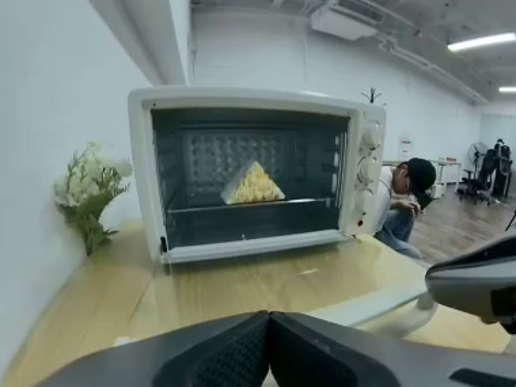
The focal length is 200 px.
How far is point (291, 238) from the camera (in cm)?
36.7
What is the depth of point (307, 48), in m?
2.669
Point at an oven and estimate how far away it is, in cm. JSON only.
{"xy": [246, 226], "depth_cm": 37.4}
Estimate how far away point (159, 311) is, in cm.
23.3
